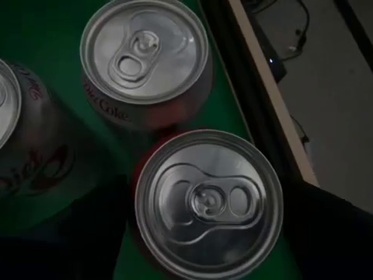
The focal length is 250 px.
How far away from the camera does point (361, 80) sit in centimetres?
129.7

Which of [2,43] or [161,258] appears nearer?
[161,258]

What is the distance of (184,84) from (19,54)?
21.5 centimetres

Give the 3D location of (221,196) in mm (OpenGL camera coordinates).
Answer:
(12, -20, -89)

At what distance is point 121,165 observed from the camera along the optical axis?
0.215m

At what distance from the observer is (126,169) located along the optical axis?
0.215 metres

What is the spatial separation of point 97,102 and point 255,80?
16.4 cm

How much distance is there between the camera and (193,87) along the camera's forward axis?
10.5 cm

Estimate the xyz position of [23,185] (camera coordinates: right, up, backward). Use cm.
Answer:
(-7.3, -2.0, -10.9)

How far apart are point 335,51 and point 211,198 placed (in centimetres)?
153.1

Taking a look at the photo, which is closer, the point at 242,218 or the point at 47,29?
the point at 242,218

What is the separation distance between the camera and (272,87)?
0.770 feet

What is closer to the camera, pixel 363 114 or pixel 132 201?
pixel 132 201

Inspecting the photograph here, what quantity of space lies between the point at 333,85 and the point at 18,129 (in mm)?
1453

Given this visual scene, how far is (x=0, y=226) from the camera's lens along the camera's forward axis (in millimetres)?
195

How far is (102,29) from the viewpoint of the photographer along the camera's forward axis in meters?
0.109

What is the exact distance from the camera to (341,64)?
1.312 metres
